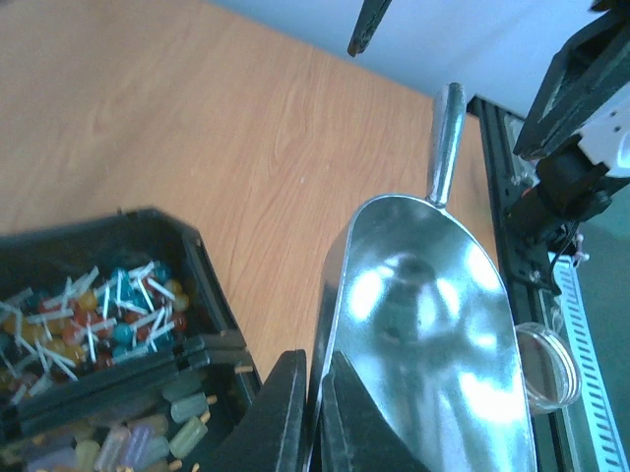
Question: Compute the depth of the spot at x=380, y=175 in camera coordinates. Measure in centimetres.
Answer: roughly 52.6 cm

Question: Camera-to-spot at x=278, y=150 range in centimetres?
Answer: roughly 48.9 cm

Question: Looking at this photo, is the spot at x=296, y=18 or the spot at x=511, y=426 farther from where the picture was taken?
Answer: the spot at x=296, y=18

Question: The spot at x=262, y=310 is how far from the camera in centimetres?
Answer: roughly 36.5 cm

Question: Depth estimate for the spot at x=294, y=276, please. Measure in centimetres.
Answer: roughly 39.6 cm

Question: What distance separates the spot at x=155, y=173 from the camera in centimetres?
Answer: roughly 41.1 cm

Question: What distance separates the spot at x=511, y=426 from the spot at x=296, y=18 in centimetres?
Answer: roughly 73.4 cm

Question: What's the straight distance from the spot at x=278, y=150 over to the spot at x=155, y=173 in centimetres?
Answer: roughly 15.3 cm

